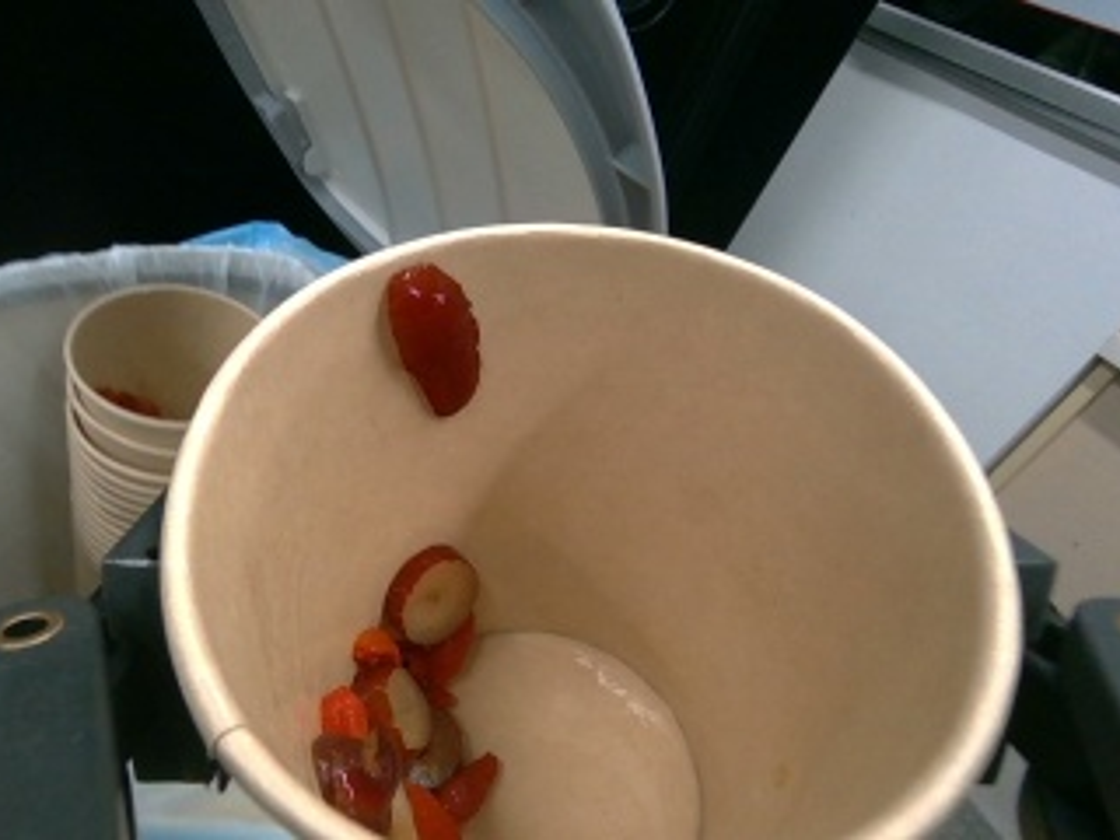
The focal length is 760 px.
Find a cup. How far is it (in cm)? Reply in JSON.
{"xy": [701, 484], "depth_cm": 11.9}
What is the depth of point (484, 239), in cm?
9.7
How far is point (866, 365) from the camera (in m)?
0.085
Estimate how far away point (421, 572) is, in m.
0.134
